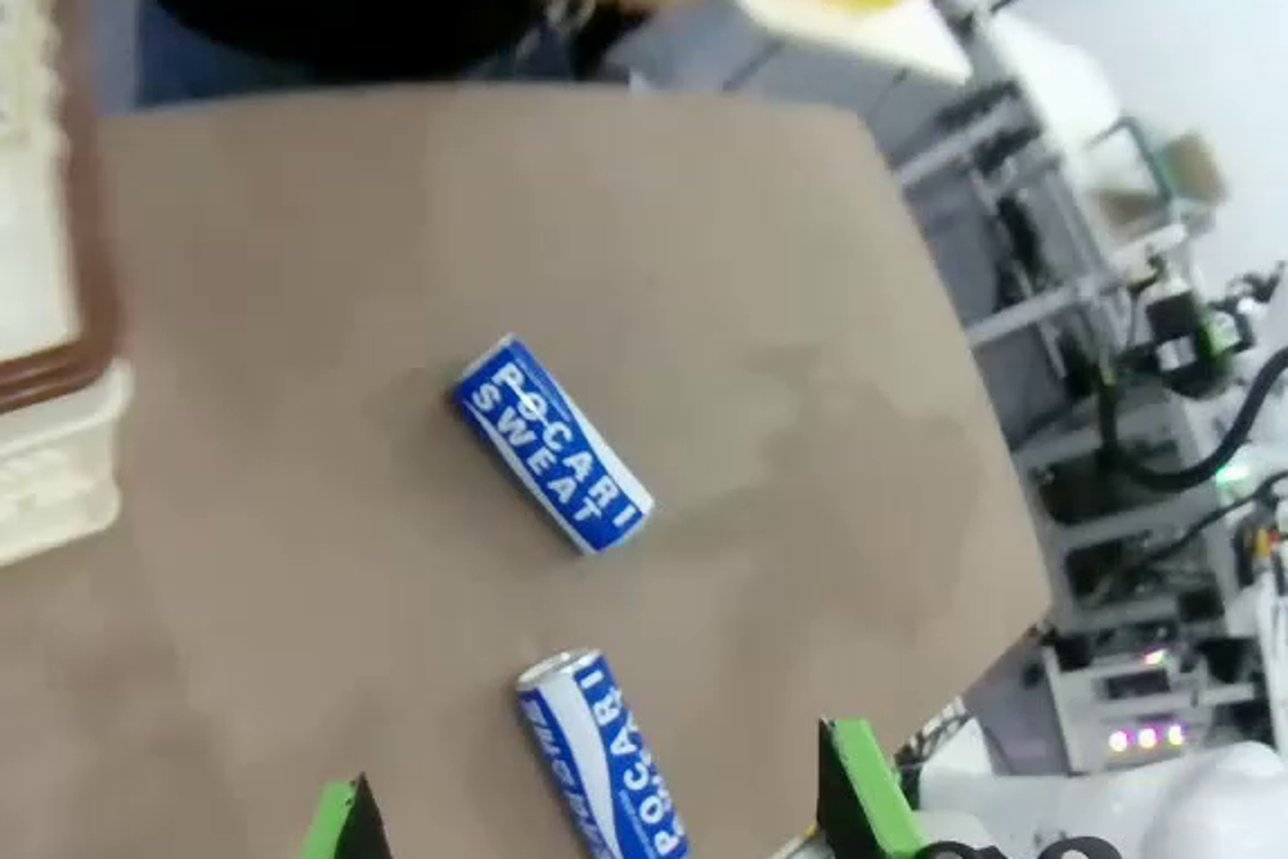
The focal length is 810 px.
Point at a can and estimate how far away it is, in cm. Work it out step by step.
Position in the image: (573, 703)
Edge pixels: (561, 788), (646, 748)
Span in the image = √((646 - 561)² + (788 - 748)²) = 94 px
Physical span ≈ 5.6 cm
Distance from the camera = focal length · physical span / span in the image = 810 · 5.6 / 94 = 48.3 cm
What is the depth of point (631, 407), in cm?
61.3
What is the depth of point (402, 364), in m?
0.502
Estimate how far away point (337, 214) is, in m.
0.500
